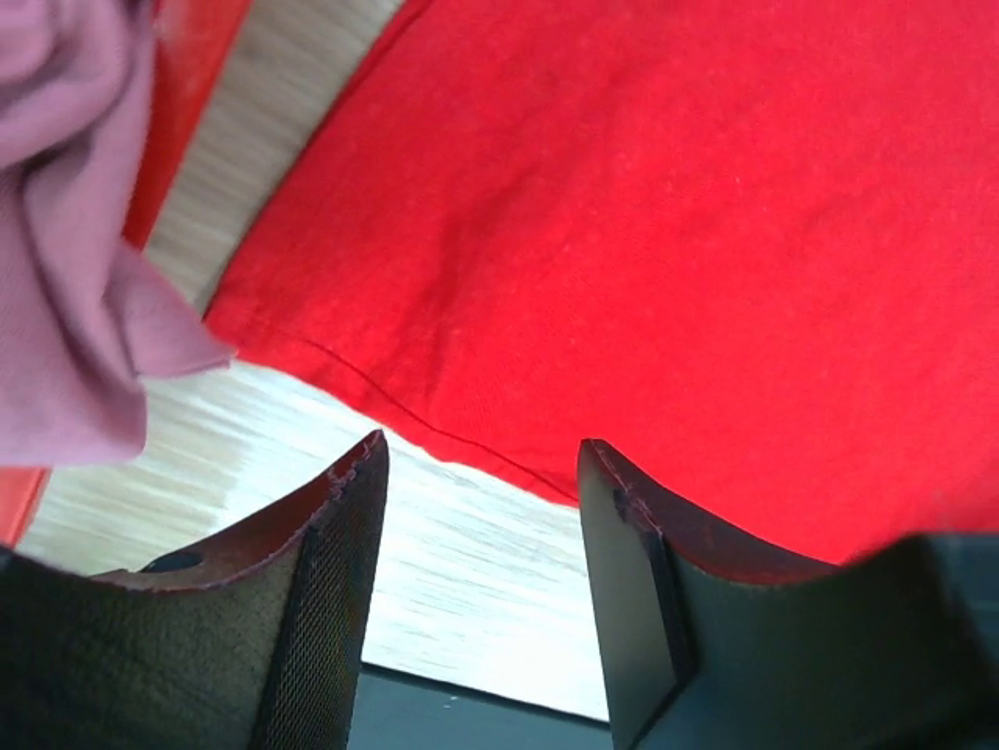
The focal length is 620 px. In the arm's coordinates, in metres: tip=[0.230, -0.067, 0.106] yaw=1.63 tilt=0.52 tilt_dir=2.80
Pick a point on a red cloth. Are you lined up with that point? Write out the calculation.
Red cloth: pixel (689, 233)
Going straight down, the gripper lands at: (435, 330)
Offset right in the image ≈ 0.100 m
Offset up in the image ≈ 0.033 m
Image right, in the arm's axes = (cos(yaw), sin(yaw)) = (cos(1.63), sin(1.63)) = (-0.059, 0.998)
Image up, in the arm's axes = (-sin(yaw), cos(yaw)) = (-0.998, -0.059)
Move = offset right × image right + offset up × image up = 0.100 × (-0.059, 0.998) + 0.033 × (-0.998, -0.059) = (-0.039, 0.098) m
Goal = tip + move = (0.230, -0.067) + (-0.039, 0.098) = (0.191, 0.031) m
Length of the move = √((-0.039)² + 0.098²) = 0.105 m
Lined up (within 0.02 m)? 0.105 ≥ 0.02, so no
